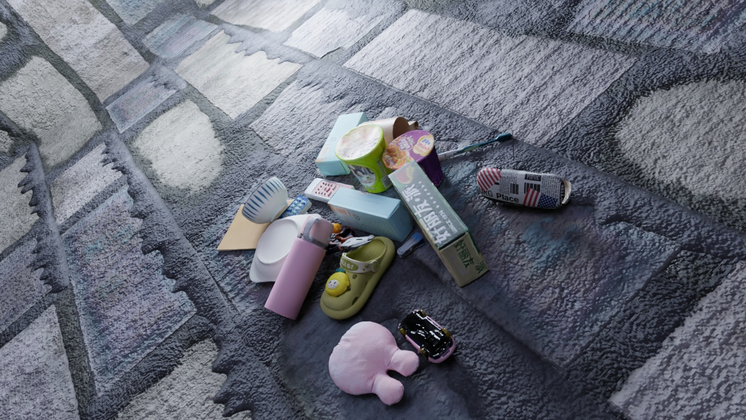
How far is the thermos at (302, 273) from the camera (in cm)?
102.1
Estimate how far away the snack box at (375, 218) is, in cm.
108.1
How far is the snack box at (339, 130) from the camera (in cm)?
131.0
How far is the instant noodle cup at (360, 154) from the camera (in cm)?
115.5
